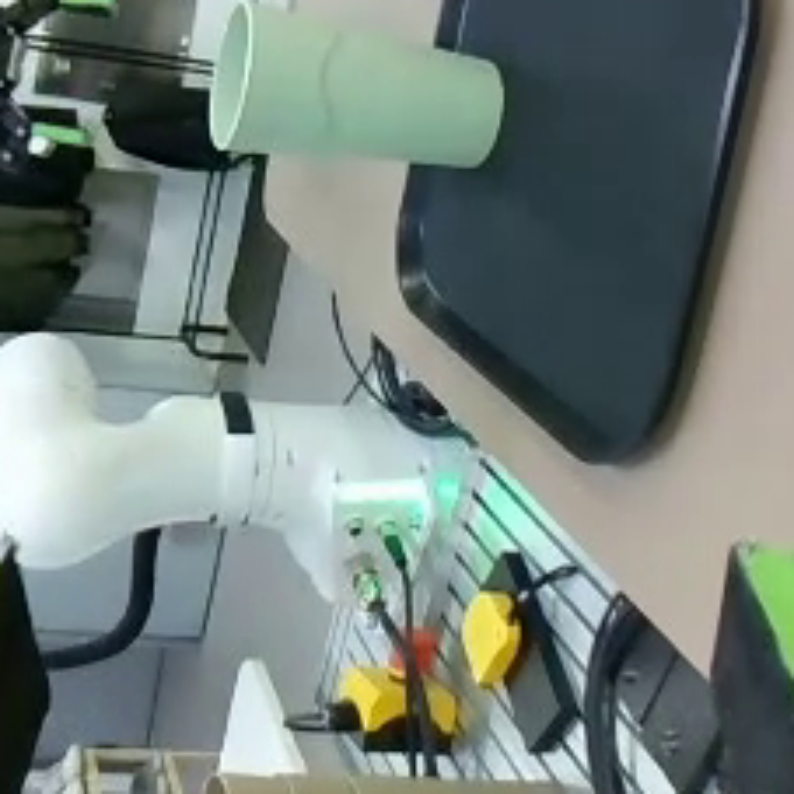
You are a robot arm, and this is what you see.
the cup seen at (313, 85) measured width:
7 cm
real length of the cup seen at (313, 85):
17 cm
camera range to the cup seen at (313, 85):
68 cm
